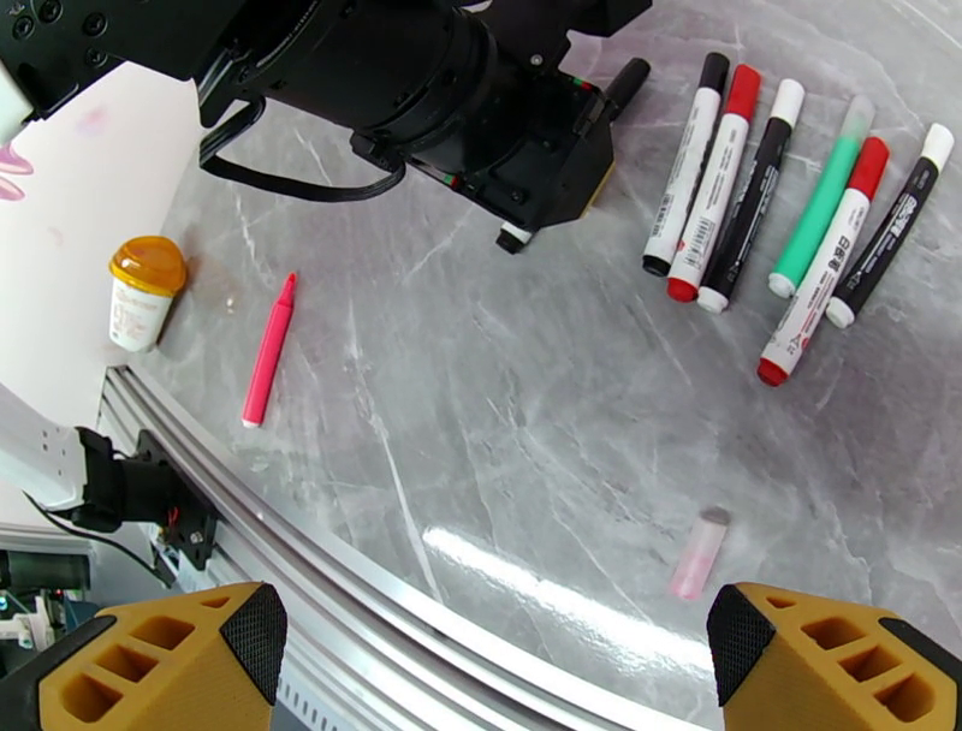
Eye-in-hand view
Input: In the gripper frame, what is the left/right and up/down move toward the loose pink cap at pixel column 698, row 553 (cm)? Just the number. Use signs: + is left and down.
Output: (-8.9, 8.2)
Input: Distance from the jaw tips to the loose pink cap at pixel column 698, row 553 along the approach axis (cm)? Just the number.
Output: 8.6
